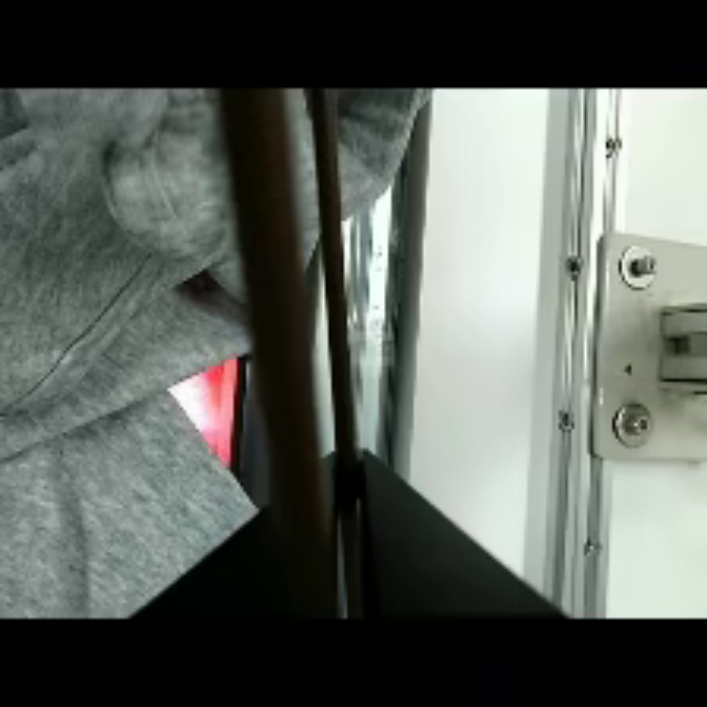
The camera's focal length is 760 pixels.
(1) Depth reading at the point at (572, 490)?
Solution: About 330 millimetres
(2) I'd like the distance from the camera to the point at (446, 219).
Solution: About 317 millimetres
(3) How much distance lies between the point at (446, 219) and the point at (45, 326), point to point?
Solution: About 172 millimetres
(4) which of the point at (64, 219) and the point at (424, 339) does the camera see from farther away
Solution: The point at (424, 339)
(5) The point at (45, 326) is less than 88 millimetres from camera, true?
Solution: No
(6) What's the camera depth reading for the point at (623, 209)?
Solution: About 345 millimetres
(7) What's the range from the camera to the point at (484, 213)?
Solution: About 324 millimetres
